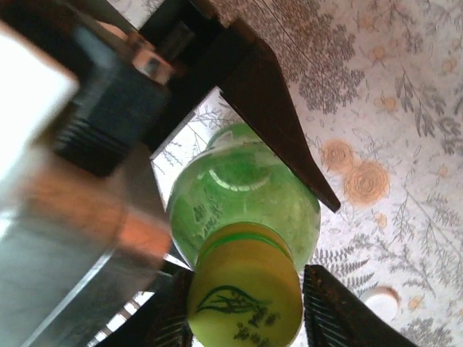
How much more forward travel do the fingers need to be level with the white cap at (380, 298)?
16.0 centimeters.
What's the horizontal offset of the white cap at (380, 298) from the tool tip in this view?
14.2 centimeters to the right.
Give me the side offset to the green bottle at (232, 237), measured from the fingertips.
0.5 centimeters to the left.
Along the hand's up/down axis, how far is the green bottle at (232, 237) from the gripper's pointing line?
1.7 centimeters up.
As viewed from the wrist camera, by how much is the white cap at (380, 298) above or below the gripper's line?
18.7 centimeters down.
